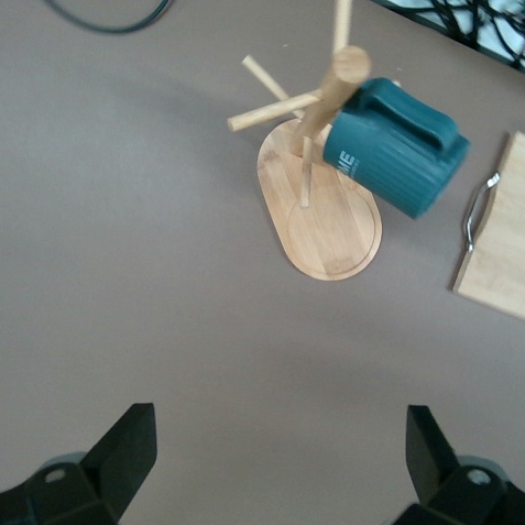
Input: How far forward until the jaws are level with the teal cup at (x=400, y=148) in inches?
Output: 6.9
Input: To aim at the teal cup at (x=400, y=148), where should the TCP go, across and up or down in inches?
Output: 3.2 right, 5.5 up
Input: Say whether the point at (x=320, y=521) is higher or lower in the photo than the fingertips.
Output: lower
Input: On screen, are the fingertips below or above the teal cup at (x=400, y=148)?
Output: below
